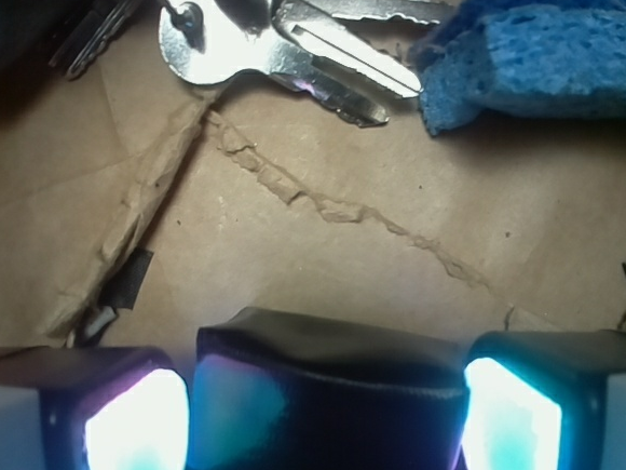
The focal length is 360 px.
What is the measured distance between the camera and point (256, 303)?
0.074m

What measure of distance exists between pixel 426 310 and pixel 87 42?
96 mm

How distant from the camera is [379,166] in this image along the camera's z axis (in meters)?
0.076

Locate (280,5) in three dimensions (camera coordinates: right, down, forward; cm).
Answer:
(-0.7, -4.7, 7.2)

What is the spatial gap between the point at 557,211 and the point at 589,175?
0.011 metres

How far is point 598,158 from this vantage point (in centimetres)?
7.5

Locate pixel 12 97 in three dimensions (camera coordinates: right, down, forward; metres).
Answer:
(-0.072, -0.033, 0.078)

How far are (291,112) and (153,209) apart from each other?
0.035m

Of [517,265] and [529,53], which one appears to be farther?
[517,265]

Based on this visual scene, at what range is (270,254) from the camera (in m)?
0.075

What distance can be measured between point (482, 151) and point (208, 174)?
59mm

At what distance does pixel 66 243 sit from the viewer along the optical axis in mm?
74

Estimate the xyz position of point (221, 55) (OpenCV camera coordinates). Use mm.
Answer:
(-18, -36, 71)

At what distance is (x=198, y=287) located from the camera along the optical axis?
0.243ft

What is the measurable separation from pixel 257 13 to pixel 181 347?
0.070 meters

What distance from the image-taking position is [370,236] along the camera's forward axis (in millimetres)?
75

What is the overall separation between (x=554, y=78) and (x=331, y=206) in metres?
0.044

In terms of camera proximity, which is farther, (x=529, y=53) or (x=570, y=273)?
(x=570, y=273)

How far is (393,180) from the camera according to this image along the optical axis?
7.6 cm

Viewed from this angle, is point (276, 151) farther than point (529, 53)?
Yes

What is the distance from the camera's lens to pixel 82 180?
2.95 inches
